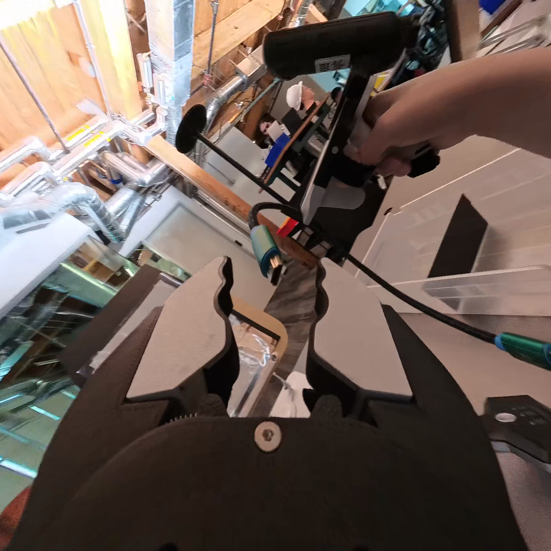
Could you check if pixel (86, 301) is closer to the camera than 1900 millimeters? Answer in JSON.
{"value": false}

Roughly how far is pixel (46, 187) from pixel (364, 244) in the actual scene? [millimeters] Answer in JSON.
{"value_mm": 3174}

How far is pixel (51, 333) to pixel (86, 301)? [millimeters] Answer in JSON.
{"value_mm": 1147}

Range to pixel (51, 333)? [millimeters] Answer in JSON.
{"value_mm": 4670}

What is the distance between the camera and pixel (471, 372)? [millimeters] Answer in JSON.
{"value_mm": 292}

